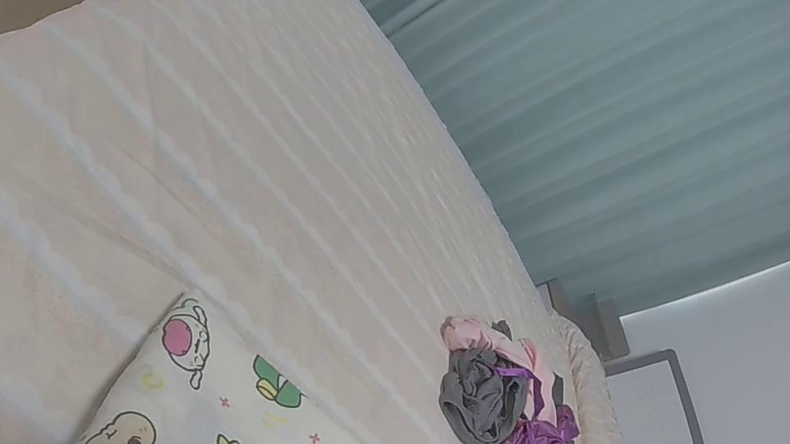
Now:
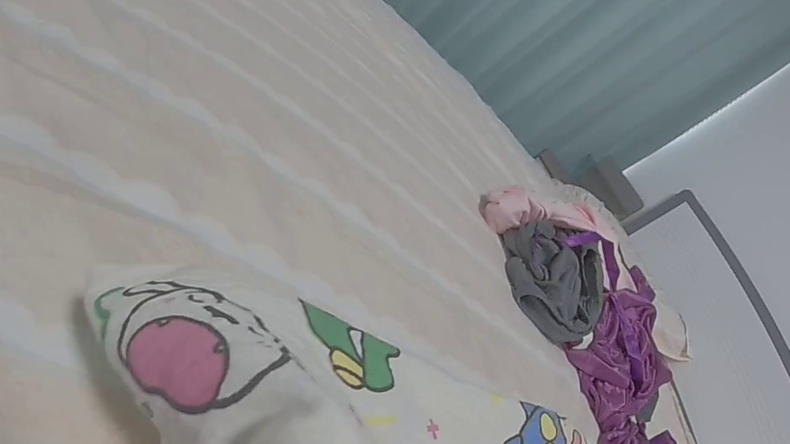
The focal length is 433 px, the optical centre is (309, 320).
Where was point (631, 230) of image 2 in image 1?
[611, 372]
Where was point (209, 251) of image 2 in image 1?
[235, 325]
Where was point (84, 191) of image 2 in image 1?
[182, 277]
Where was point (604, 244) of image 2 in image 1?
[535, 381]
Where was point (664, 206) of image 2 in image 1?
[647, 358]
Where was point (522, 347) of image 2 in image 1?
[428, 437]
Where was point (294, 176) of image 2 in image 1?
[298, 287]
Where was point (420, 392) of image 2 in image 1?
[313, 419]
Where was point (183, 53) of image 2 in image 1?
[255, 186]
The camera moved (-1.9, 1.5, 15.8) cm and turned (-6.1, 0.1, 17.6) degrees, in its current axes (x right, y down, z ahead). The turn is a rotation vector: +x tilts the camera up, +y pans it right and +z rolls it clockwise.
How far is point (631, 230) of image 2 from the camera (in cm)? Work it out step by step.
Match in image 1: (611, 372)
Lens distortion: too large to triangulate
Depth ≈ 156.1 cm
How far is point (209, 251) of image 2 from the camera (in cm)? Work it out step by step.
Match in image 1: (235, 325)
Lens distortion: small
Corrected for the turn = (235, 325) rotated by (6.1, -0.1, -17.6) degrees = (232, 302)
Disparity in y = 302 - 251 = 51 px
Pixels from centre = 302 - 320 = -18 px
Depth = (focal length × move down - pixels from centre × move ahead) / disparity = (433 × 1.5 - (-18) × 15.8) / 51 = (649.5 - (-284.4)) / 51 = 933.9 / 51 = 18.3 cm
